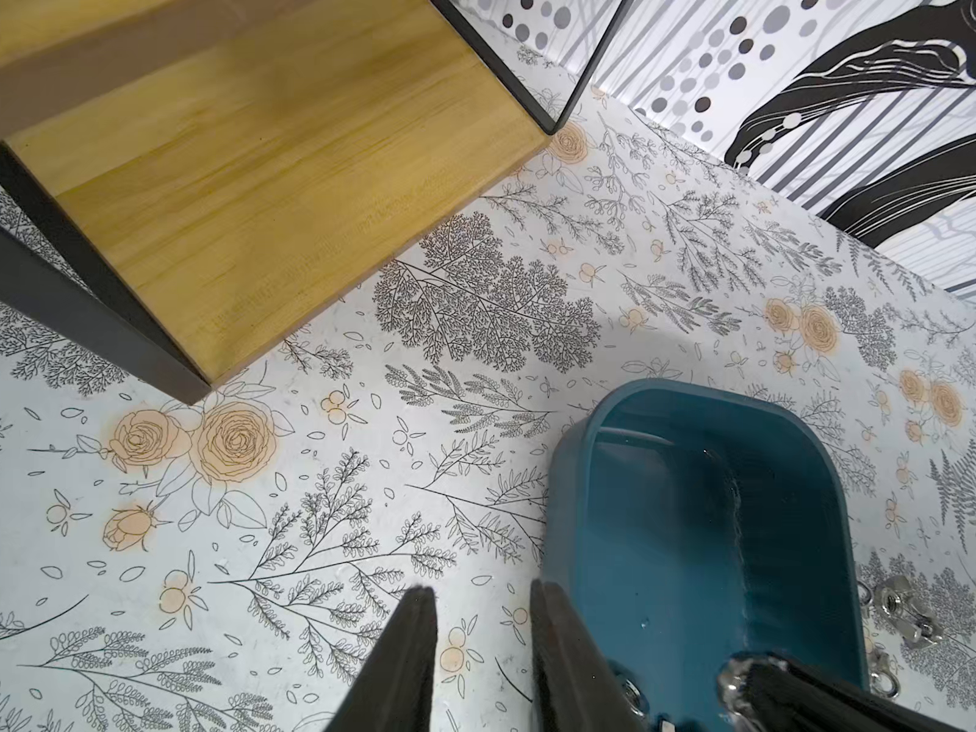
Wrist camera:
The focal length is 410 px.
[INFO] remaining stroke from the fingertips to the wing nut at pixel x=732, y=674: 36 mm
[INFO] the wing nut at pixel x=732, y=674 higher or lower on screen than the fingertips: lower
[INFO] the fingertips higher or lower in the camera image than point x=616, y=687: higher
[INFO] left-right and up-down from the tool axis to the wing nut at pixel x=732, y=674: right 106 mm, down 94 mm
